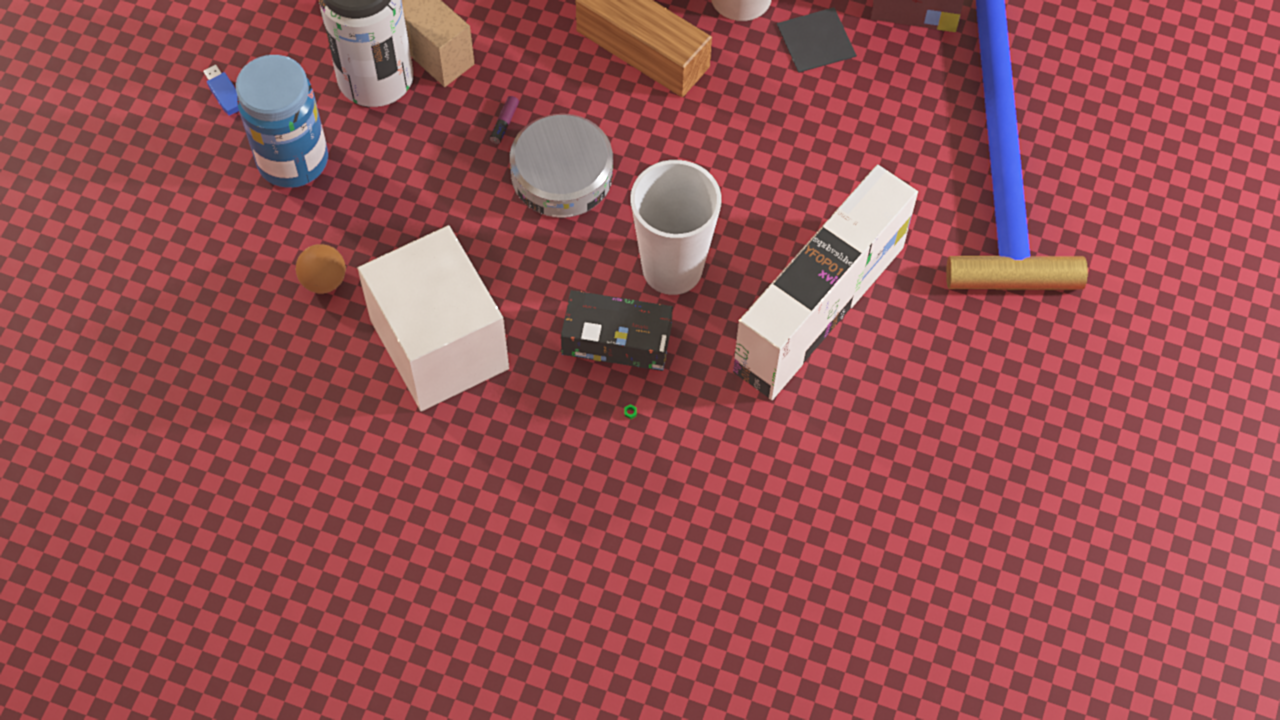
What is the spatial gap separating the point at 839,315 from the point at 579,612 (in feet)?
1.05

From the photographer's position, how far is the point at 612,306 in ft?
5.06

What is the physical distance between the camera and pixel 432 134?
165.3 centimetres

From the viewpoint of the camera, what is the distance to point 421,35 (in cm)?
163.4

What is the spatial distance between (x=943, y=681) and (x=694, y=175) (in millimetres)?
432

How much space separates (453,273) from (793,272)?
0.858 ft

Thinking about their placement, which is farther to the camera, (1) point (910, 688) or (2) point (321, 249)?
(2) point (321, 249)

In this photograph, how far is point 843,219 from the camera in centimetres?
151.4

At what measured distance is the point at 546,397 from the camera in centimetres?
154.5

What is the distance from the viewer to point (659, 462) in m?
1.52

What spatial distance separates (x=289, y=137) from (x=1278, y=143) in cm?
83.3

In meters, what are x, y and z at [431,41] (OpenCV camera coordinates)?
(-0.175, -0.267, 1.627)

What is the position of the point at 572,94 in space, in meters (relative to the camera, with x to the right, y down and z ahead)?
(-0.058, -0.229, 1.673)

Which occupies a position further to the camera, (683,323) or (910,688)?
(683,323)

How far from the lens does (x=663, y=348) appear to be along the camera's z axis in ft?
5.01

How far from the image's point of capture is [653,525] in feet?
4.91

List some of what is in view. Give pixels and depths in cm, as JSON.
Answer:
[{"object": "box", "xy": [823, 282], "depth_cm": 148.9}, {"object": "tile", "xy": [816, 40], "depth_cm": 169.7}]

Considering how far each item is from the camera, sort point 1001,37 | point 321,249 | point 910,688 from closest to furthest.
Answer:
1. point 910,688
2. point 321,249
3. point 1001,37
